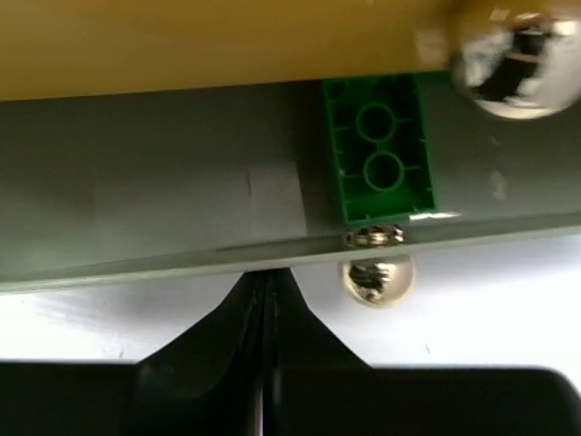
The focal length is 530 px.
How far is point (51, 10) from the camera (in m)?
0.07
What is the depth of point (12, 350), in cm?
19.7
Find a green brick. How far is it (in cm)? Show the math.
Pixel: (379, 147)
Opposite edges: (333, 155), (425, 141)
Apparent size = sqrt((425 - 333)^2 + (155 - 141)^2) = 93 px
Real size ≈ 2.6 cm
Depth = focal length * real size / apparent size = 530 * 2.6 / 93 = 14.8 cm
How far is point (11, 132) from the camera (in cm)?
11.9
